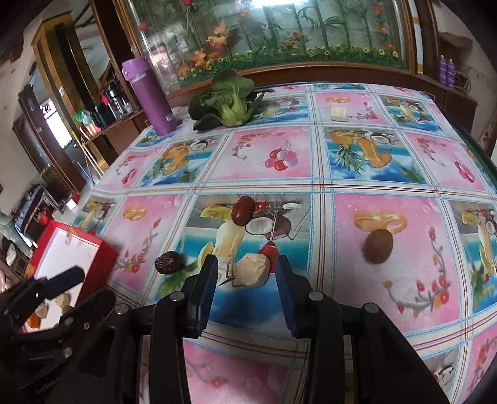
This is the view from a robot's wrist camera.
Is the small pale yellow block nearer to the camera than the tabletop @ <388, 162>, or the other way round?
tabletop
What's the actual width across the dark wrinkled date @ <169, 263> in inches? Just the number.
0.8
distance from camera to the round brown fruit in inches? Just the number.
4.2
